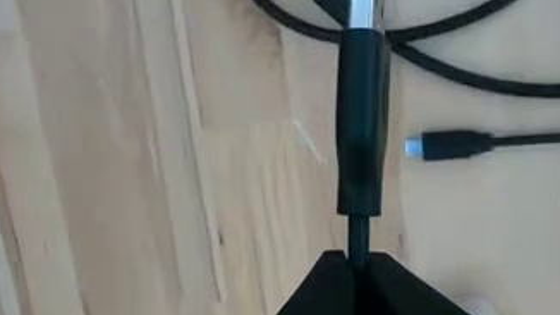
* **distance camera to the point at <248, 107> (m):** 0.266
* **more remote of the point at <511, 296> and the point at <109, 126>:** point at <109, 126>
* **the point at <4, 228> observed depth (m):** 0.331
